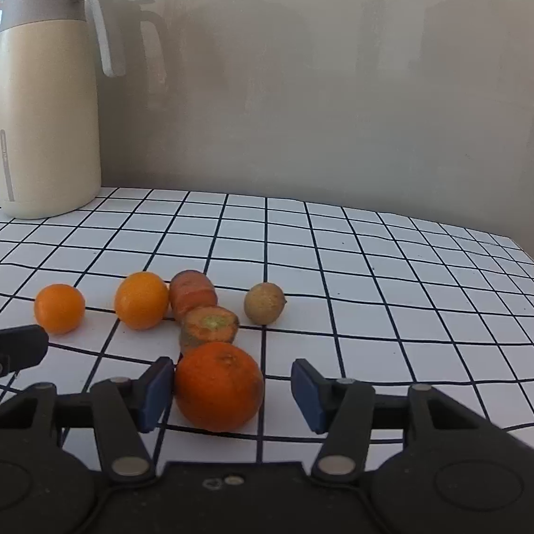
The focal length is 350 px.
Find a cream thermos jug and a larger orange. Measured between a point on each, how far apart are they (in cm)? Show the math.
Cream thermos jug: at (43, 132), depth ≈ 29.3 cm
Larger orange: at (218, 380), depth ≈ 12.7 cm
Gap in the image plane ≈ 26.5 cm
Depth gap = 29.3 − 12.7 = 16.6 cm
Distance = √(gap in the image plane² + depth gap²) = √(26.5² + 16.6²) = 31.3 cm
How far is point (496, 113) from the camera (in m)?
0.339
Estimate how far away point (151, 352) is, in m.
0.200
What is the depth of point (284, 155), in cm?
41.7
